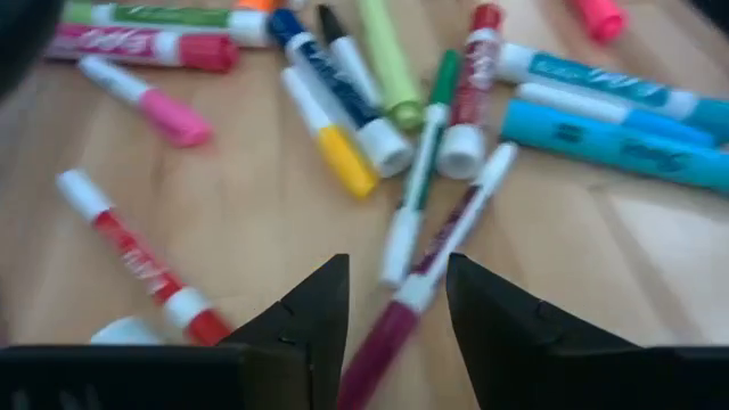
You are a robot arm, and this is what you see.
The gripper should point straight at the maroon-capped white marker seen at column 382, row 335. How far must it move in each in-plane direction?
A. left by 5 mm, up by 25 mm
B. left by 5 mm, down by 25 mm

B. left by 5 mm, down by 25 mm

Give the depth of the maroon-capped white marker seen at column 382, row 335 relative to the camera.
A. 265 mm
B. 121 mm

B. 121 mm

